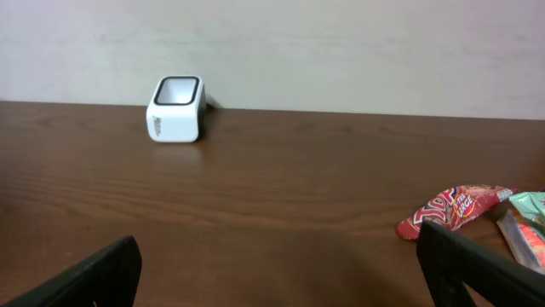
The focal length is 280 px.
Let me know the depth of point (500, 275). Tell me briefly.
Close to 6 centimeters.
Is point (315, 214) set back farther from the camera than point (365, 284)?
Yes.
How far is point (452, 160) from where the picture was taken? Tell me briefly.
Somewhere near 45 centimeters.
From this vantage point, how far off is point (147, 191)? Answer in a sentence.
Point (147, 191) sits about 38 centimeters away.
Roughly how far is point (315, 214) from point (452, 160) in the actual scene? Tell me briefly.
About 27 centimeters, straight-line.
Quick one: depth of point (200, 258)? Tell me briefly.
Somewhere near 29 centimeters.
